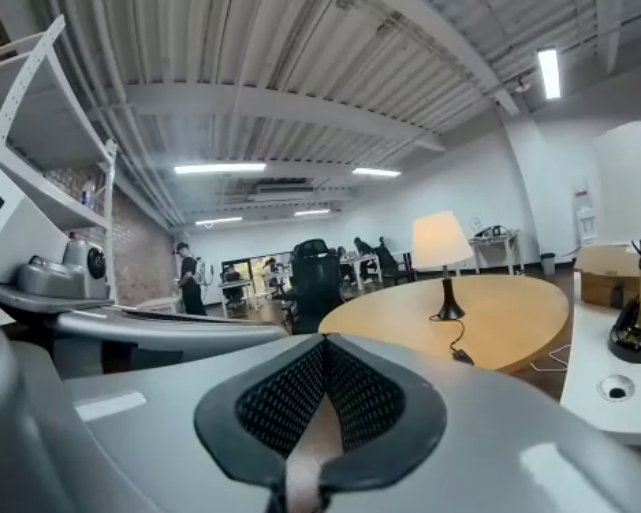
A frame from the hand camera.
Input: the depth at point (209, 183)? In cm, please. Digits only.
Output: 406
Input: From this vantage point, how far off is point (361, 67)? In cm, please. Digits only.
Output: 177
Input: Need the farther of point (343, 364) and point (305, 261) from the camera.
Output: point (305, 261)
Input: Depth check: is point (357, 309) in front of point (489, 116) from the camera's point of view?
Output: Yes
Input: Work out how far point (324, 140) is from point (305, 261). In cm, please. Digits only.
Output: 245
